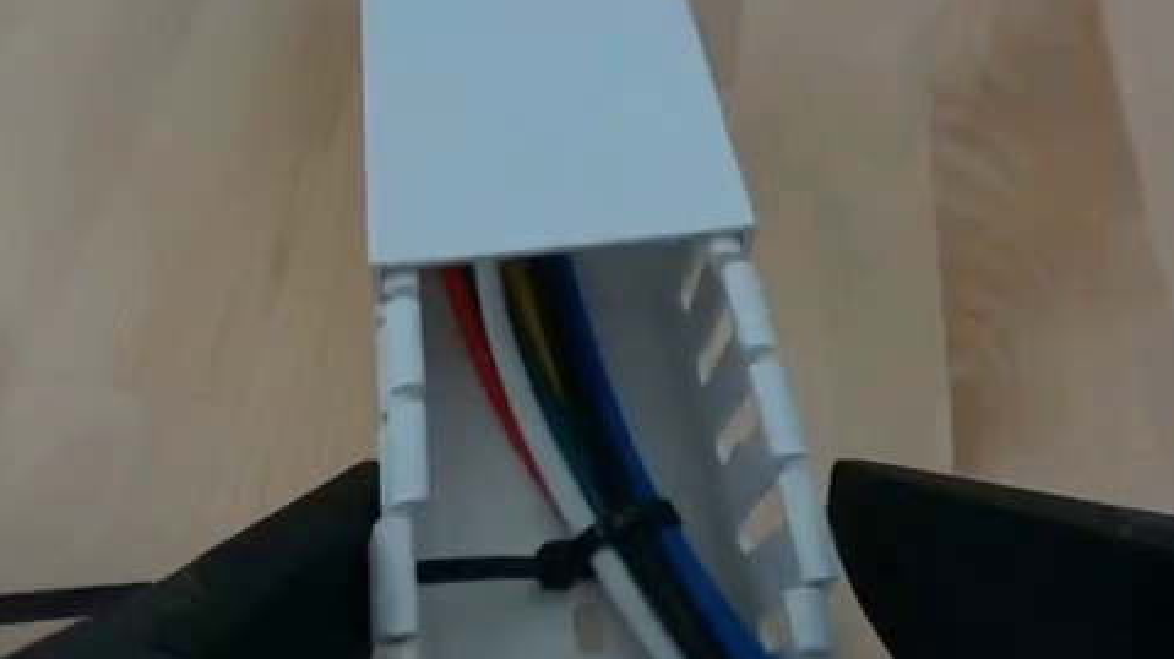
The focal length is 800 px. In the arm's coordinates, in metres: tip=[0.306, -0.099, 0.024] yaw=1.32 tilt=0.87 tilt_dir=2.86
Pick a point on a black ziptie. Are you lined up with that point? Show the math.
Black ziptie: pixel (496, 574)
Going straight down, the gripper lands at: (616, 524)
Offset right in the picture: about -0.018 m
Offset up in the picture: about -0.005 m
Picture right, in the arm's axes = (cos(yaw), sin(yaw)) = (cos(1.32), sin(1.32)) = (0.248, 0.969)
Picture up, in the arm's axes = (-sin(yaw), cos(yaw)) = (-0.969, 0.248)
Move = offset right * picture right + offset up * picture up = -0.018 * (0.248, 0.969) + (-0.005) * (-0.969, 0.248) = (0.000, -0.019) m
Goal = tip + move = (0.306, -0.099) + (0.000, -0.019) = (0.306, -0.118) m
Length of the move = sqrt(0.000^2 + (-0.019)^2) = 0.019 m
Lined up (within 0.02 m)? 0.019 < 0.02, so yes
